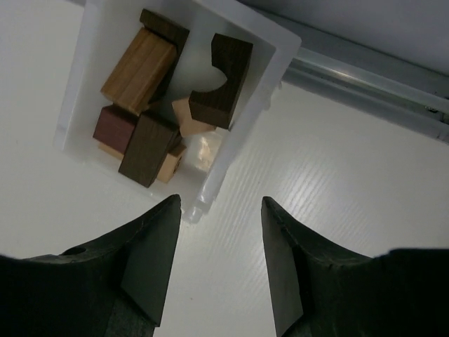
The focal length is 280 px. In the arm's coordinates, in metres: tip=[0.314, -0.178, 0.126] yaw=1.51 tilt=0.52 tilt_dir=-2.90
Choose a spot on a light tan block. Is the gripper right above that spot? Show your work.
Light tan block: at (172, 161)
Going straight down, the gripper lands at: (246, 140)
Error right in the picture ≈ -0.060 m
Error up in the picture ≈ -0.012 m
Picture right, in the arm's axes = (cos(yaw), sin(yaw)) = (cos(1.51), sin(1.51)) = (0.061, 0.998)
Picture up, in the arm's axes = (-sin(yaw), cos(yaw)) = (-0.998, 0.061)
Move = error right * picture right + error up * picture up = -0.060 * (0.061, 0.998) + (-0.012) * (-0.998, 0.061) = (0.008, -0.061) m
Goal = tip + move = (0.314, -0.178) + (0.008, -0.061) = (0.322, -0.239) m
Distance to move = sqrt(0.008^2 + (-0.061)^2) = 0.062 m
Lined up (within 0.02 m)? 0.062 >= 0.02, so no
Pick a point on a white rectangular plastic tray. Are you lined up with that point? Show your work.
White rectangular plastic tray: at (109, 24)
Going straight down, the gripper lands at: (246, 140)
Error right in the picture ≈ -0.083 m
Error up in the picture ≈ 0.093 m
Picture right, in the arm's axes = (cos(yaw), sin(yaw)) = (cos(1.51), sin(1.51)) = (0.061, 0.998)
Picture up, in the arm's axes = (-sin(yaw), cos(yaw)) = (-0.998, 0.061)
Move = error right * picture right + error up * picture up = -0.083 * (0.061, 0.998) + 0.093 * (-0.998, 0.061) = (-0.098, -0.077) m
Goal = tip + move = (0.314, -0.178) + (-0.098, -0.077) = (0.216, -0.255) m
Distance to move = sqrt((-0.098)^2 + (-0.077)^2) = 0.125 m
Lined up (within 0.02 m)? 0.125 >= 0.02, so no
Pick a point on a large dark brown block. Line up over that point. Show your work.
Large dark brown block: at (155, 137)
Going straight down, the gripper lands at: (246, 140)
Error right in the picture ≈ -0.066 m
Error up in the picture ≈ 0.014 m
Picture right, in the arm's axes = (cos(yaw), sin(yaw)) = (cos(1.51), sin(1.51)) = (0.061, 0.998)
Picture up, in the arm's axes = (-sin(yaw), cos(yaw)) = (-0.998, 0.061)
Move = error right * picture right + error up * picture up = -0.066 * (0.061, 0.998) + 0.014 * (-0.998, 0.061) = (-0.018, -0.065) m
Goal = tip + move = (0.314, -0.178) + (-0.018, -0.065) = (0.296, -0.243) m
Distance to move = sqrt((-0.018)^2 + (-0.065)^2) = 0.067 m
Lined up to begin with (within 0.02 m)? 0.067 >= 0.02, so no
